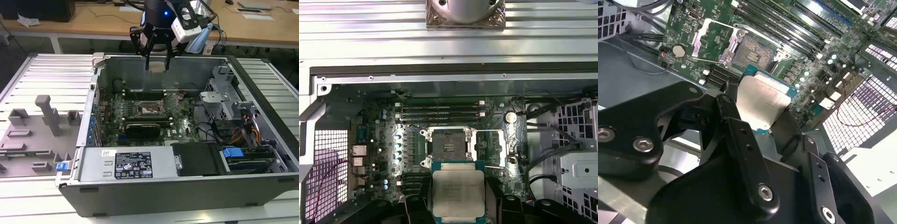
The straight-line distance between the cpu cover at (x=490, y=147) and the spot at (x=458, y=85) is 0.14m.
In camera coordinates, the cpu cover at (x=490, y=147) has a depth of 0.33m.
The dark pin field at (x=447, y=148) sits 0.33m from the camera.
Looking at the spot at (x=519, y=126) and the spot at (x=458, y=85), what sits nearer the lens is the spot at (x=458, y=85).
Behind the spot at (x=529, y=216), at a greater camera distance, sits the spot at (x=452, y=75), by 0.09m.
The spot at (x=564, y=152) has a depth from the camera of 0.26m.
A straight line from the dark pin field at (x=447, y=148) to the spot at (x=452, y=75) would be 0.17m long.
